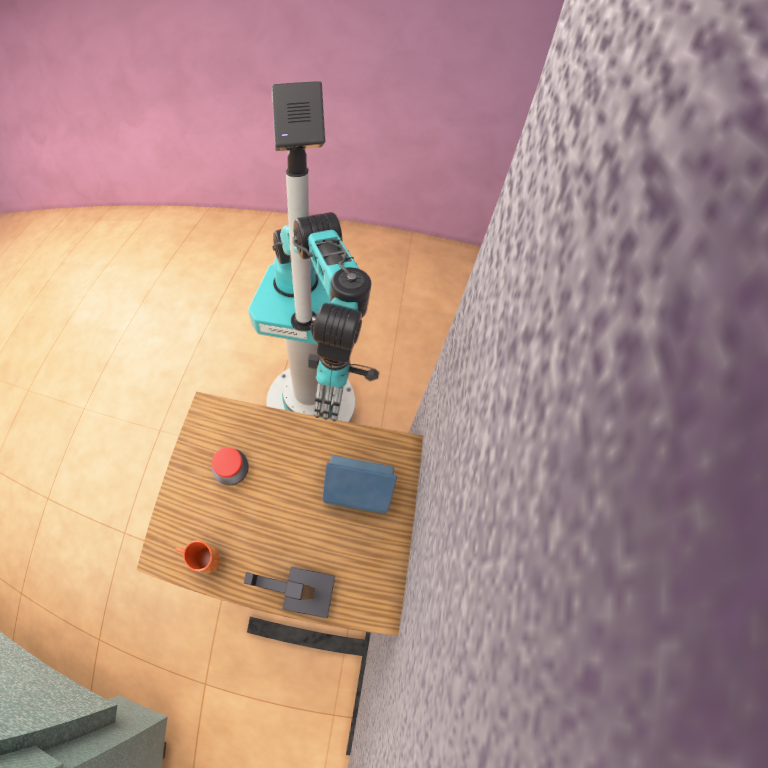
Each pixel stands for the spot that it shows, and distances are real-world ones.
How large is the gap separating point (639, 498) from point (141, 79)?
3527 mm

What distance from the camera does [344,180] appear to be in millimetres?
2671

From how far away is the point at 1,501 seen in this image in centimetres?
146.6

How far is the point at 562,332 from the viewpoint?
1.185 ft

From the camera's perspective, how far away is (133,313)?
2.28m

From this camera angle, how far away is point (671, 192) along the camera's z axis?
193 mm

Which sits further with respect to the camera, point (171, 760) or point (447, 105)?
point (447, 105)

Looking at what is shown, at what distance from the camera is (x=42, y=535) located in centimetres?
144.8

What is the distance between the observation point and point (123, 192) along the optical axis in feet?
9.22

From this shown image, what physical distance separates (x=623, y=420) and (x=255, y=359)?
217.8cm

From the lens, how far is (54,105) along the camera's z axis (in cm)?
190.7

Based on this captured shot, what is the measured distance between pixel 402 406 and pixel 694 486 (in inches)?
78.73

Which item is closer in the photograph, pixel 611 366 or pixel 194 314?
pixel 611 366

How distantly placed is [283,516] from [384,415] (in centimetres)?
115.3

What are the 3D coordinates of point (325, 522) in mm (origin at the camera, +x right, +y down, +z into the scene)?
(-161, 381, 1017)

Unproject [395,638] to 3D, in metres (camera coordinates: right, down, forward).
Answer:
(0.031, 0.693, 0.903)

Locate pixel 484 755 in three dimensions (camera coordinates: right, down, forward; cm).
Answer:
(10.3, 38.0, 25.9)

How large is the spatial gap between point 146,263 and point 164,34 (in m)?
1.79

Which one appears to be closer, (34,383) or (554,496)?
(554,496)

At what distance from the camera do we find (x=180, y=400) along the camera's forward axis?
200.3cm

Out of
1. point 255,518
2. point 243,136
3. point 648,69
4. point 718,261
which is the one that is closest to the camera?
point 718,261

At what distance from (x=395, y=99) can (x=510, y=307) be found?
7.628ft

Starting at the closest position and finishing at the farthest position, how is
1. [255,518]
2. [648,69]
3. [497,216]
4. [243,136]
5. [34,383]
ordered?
[648,69] → [497,216] → [255,518] → [34,383] → [243,136]
